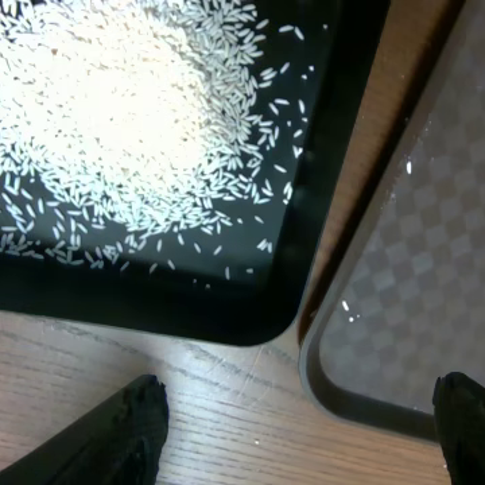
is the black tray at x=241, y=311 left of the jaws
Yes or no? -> yes
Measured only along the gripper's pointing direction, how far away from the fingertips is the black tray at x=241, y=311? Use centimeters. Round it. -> roughly 12 cm
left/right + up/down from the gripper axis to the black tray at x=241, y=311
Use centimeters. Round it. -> 3 cm left / 6 cm down
